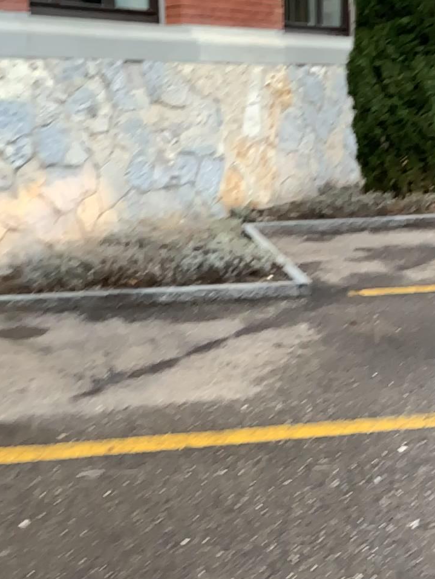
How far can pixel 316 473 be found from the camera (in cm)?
342

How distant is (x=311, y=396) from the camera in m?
4.20

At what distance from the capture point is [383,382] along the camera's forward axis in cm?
433

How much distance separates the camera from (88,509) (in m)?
3.20

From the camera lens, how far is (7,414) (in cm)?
407

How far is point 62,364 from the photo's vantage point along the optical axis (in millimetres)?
4687
